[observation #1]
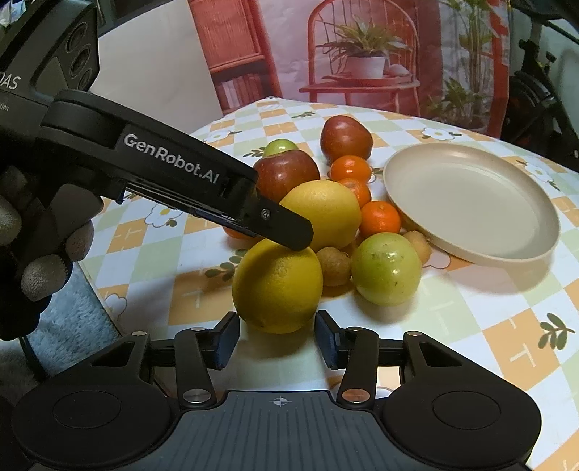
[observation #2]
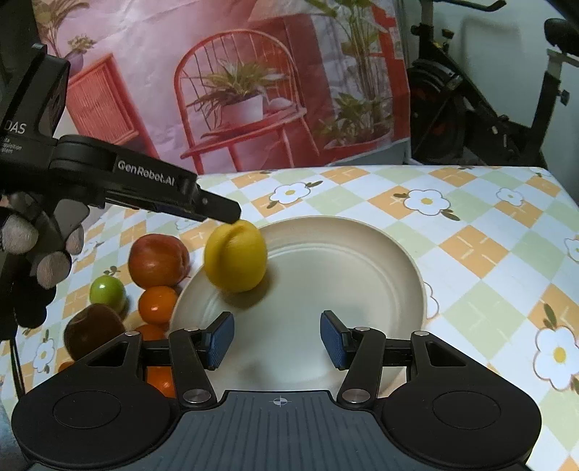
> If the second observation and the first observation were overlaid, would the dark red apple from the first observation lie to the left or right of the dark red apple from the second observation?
Right
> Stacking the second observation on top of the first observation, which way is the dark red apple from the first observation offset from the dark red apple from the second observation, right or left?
Right
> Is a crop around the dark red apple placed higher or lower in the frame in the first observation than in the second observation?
Higher
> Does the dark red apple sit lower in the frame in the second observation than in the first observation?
Yes
